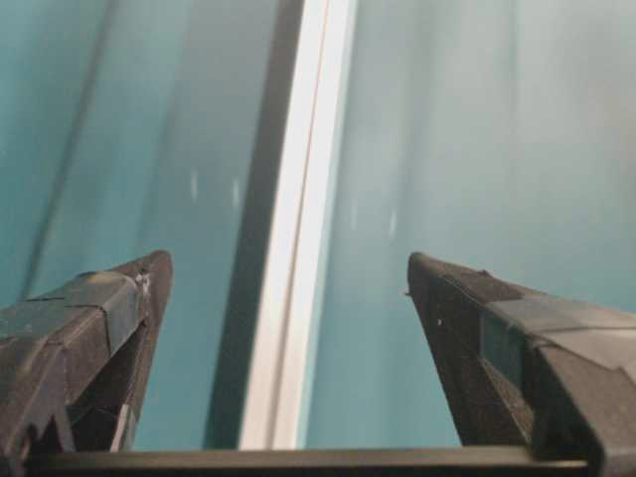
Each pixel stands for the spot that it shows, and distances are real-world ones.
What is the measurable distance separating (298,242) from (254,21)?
0.22 metres

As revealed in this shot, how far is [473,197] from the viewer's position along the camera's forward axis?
0.51 meters

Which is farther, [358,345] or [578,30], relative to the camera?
[578,30]

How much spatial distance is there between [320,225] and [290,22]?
0.675 feet

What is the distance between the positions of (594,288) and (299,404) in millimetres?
251

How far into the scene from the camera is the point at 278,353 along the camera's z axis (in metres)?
0.43

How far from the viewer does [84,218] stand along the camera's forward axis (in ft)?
1.49

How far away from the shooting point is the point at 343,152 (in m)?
0.52

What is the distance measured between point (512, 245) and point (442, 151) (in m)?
0.10

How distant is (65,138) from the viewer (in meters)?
0.48

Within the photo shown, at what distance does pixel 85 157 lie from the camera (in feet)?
1.56

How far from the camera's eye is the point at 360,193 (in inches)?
19.75

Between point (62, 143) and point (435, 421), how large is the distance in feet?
1.11

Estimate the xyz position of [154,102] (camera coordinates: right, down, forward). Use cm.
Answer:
(-12.2, -10.5, 50.6)

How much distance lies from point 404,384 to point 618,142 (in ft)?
1.00

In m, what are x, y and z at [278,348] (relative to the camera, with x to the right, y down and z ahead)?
(-0.019, 0.077, 0.427)

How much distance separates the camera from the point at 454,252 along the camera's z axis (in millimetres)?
488

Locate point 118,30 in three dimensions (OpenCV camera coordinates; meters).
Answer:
(-0.158, -0.172, 0.532)

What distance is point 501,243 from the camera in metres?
0.50
